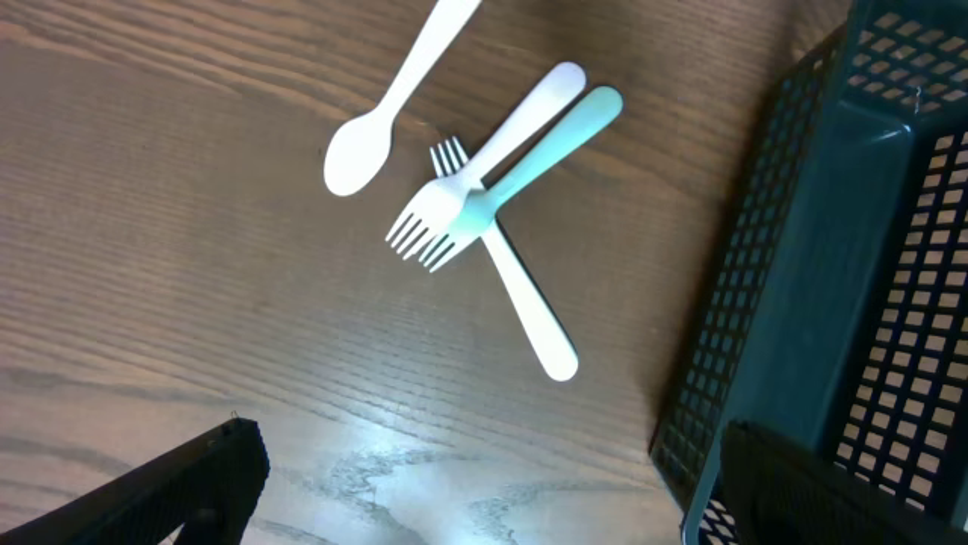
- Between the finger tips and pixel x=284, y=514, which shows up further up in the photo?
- In the photo, the finger tips appear further up.
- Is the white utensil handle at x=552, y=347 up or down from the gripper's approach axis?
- Shift down.
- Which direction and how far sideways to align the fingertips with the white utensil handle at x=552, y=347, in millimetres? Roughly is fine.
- Estimate: 41 millimetres right.
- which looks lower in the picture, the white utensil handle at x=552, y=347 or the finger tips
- The finger tips are lower in the picture.
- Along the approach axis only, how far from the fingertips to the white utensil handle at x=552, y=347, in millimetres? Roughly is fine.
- Close to 183 millimetres.
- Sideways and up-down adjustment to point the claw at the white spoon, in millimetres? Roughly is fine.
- Go 78 millimetres left and 8 millimetres up.
